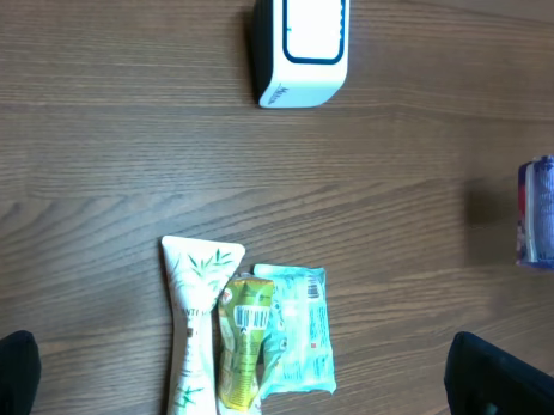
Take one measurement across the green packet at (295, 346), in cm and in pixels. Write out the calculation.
Actual size ≈ 12.3 cm
Edge pixels: (292, 266), (298, 392)
Apparent size = √((298 - 292)² + (392 - 266)²) = 126 px
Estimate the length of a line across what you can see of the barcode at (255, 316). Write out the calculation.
Actual size ≈ 3.0 cm
Edge pixels: (234, 315), (267, 318)
Apparent size = √((267 - 234)² + (318 - 315)²) = 33 px
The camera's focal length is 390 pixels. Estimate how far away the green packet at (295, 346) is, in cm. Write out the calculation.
Depth = focal length × actual size / apparent size = 390 × 12.3 / 126 = 38.1 cm
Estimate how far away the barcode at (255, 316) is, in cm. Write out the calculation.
Depth = focal length × actual size / apparent size = 390 × 3.0 / 33 = 35.5 cm
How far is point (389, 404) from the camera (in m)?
0.45
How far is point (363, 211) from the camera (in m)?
0.47
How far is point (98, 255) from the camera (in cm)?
35.9
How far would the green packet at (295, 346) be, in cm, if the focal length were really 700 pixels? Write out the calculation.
Depth = focal length × actual size / apparent size = 700 × 12.3 / 126 = 68.3 cm
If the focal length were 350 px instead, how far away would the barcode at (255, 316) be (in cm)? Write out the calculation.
Depth = focal length × actual size / apparent size = 350 × 3.0 / 33 = 31.8 cm
